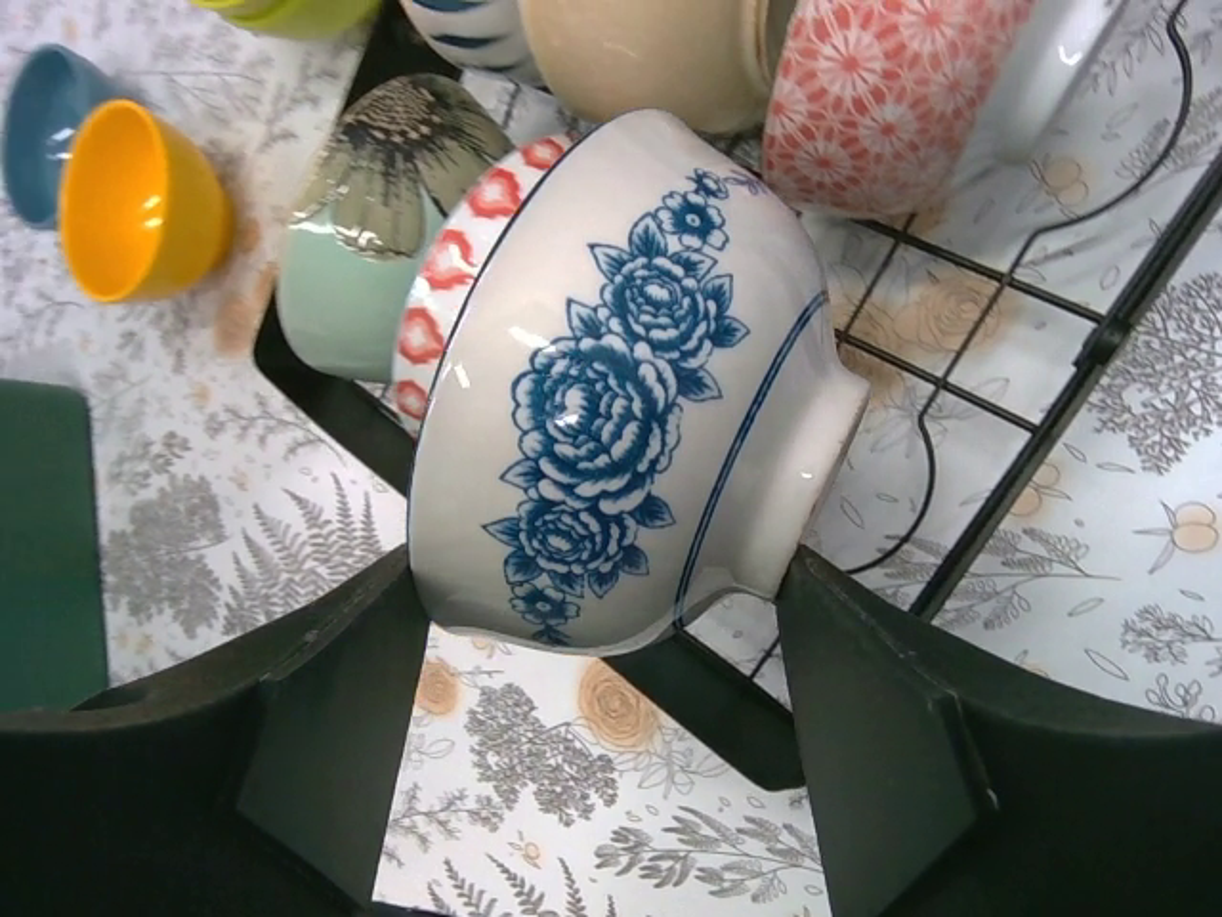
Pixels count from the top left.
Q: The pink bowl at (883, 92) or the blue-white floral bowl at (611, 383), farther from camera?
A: pink bowl
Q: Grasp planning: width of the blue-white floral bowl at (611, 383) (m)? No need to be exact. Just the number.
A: 0.07
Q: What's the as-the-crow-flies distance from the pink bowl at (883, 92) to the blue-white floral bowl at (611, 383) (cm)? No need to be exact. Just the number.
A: 11
